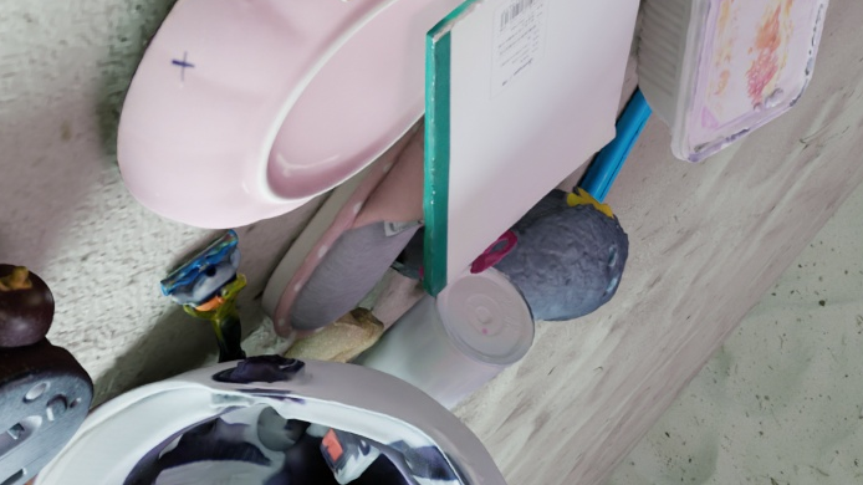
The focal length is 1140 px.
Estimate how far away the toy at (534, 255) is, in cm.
83.0
